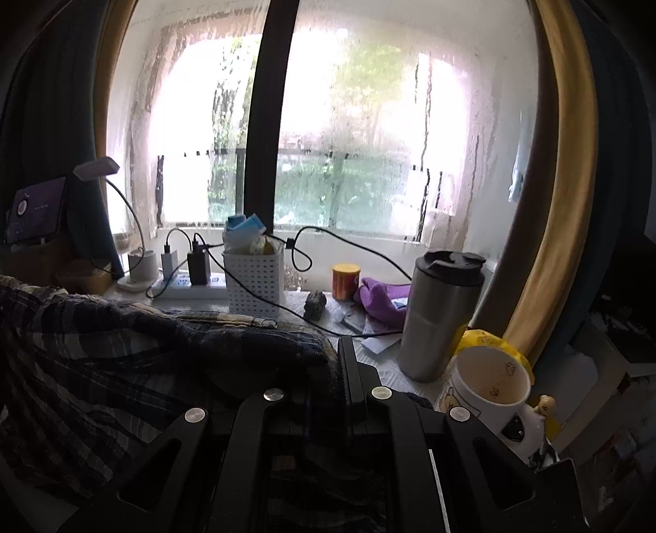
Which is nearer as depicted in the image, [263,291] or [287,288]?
[263,291]

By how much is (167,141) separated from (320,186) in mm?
388

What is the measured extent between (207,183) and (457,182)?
571mm

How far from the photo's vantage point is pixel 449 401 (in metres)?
0.214

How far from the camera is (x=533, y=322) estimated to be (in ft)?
1.296

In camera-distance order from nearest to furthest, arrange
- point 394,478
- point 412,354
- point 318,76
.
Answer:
1. point 394,478
2. point 412,354
3. point 318,76

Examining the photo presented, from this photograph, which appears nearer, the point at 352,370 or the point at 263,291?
the point at 352,370

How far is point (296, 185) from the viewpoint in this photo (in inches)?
19.18

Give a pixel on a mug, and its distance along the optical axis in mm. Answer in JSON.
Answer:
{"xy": [487, 389], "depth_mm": 239}

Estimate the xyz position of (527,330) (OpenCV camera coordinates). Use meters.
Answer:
(0.437, 0.108, 0.409)

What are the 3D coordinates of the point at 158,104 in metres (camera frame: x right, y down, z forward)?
(-0.400, -0.422, 0.394)

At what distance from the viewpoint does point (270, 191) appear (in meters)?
0.479

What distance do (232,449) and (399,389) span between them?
28.7 cm

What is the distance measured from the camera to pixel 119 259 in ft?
1.543

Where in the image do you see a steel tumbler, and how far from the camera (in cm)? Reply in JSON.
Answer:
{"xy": [443, 311], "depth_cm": 25.3}

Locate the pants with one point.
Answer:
(143, 349)

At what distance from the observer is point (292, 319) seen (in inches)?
16.93

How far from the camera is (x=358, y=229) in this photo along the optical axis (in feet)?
1.755

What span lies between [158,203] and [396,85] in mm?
609

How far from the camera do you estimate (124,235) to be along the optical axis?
1.596ft
